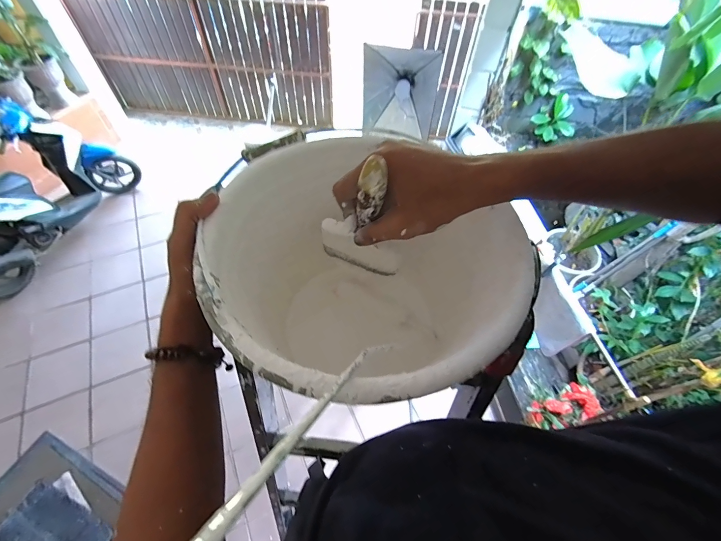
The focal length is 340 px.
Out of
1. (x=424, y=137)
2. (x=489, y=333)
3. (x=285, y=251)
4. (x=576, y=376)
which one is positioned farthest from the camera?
(x=424, y=137)

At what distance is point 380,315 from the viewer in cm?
49.8

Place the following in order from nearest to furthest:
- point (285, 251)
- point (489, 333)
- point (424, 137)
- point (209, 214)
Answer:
1. point (489, 333)
2. point (209, 214)
3. point (285, 251)
4. point (424, 137)

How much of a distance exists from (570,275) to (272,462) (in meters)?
2.467

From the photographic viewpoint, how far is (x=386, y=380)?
22.9 cm

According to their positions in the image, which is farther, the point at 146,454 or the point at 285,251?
the point at 285,251

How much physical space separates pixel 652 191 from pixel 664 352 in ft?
5.784

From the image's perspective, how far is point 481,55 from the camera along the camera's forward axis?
7.915ft

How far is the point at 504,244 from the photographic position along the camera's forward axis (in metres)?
0.344

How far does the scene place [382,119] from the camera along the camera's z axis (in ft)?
7.674

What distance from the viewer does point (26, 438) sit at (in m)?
1.991

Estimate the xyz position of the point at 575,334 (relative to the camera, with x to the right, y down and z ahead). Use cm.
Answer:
(91.7, 27.4, 143.9)

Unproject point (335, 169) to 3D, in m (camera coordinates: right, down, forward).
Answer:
(-0.031, -0.124, 0.414)

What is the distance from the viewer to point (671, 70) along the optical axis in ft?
5.070

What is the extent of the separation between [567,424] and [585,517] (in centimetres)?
164.1

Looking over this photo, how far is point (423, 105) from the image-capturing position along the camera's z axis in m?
2.297

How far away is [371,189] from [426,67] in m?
2.240

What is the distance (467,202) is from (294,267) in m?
0.283

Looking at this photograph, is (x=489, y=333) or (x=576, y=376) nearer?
(x=489, y=333)

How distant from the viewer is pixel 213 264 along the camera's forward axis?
287mm

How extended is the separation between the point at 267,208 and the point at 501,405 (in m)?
2.227

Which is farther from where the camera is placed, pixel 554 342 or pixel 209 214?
pixel 554 342

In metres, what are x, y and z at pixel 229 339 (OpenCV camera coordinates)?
(-0.094, 0.050, 0.243)
